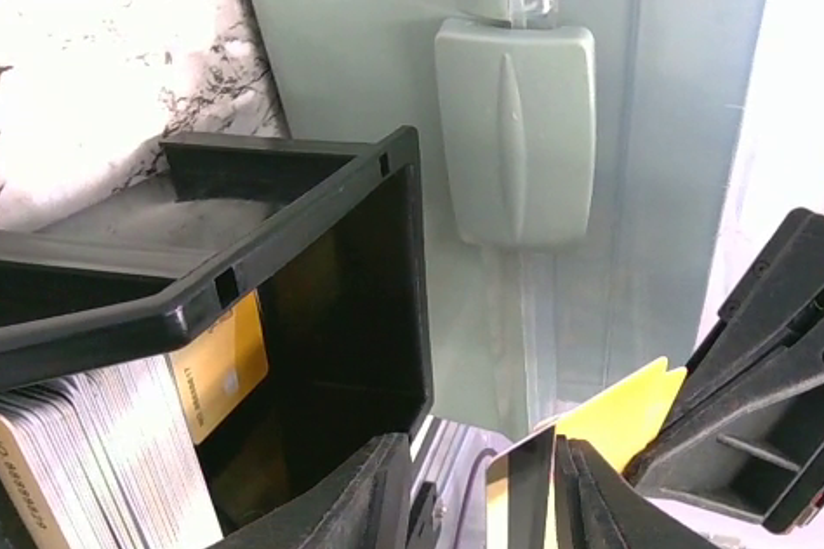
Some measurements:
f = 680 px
<question>What's the remaining forward stroke to the gold credit card at (218, 370) (cm)? Tell me briefly.</question>
<answer>Approx. 8.0cm.</answer>
<question>Which direction, left or right, aligns the end effector with the gold credit card at (218, 370)? Answer in a sentence.</question>
<answer>I'd say left.</answer>
